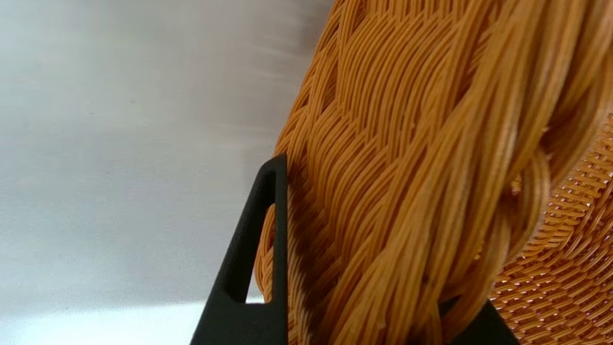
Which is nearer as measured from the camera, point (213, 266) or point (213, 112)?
point (213, 112)

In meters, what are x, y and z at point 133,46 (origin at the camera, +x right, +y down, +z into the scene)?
(-0.056, -0.041, 0.138)

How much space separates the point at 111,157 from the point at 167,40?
0.048 metres

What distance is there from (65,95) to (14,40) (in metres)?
0.021

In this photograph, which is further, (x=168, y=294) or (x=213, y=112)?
(x=168, y=294)

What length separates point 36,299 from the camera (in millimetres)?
175

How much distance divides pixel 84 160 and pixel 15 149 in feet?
0.070

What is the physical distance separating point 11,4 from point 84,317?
138mm

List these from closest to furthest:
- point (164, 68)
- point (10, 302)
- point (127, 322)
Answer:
1. point (164, 68)
2. point (10, 302)
3. point (127, 322)

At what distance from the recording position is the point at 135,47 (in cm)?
13.8

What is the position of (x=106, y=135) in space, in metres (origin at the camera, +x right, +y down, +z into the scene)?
(-0.071, -0.013, 0.150)

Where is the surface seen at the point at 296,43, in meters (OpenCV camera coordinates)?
(-0.004, -0.048, 0.161)

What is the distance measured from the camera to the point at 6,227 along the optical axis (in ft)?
0.502

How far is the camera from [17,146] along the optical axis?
0.140m

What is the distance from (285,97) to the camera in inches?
6.79

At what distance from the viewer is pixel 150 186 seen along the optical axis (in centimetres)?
16.9

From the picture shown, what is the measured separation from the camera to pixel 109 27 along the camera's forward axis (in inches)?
5.18

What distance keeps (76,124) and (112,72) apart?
2.3 centimetres

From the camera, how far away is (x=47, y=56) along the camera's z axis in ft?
0.423

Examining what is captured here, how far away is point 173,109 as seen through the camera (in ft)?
0.509

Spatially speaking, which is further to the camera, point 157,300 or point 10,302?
point 157,300

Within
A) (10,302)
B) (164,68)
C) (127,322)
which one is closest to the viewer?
(164,68)
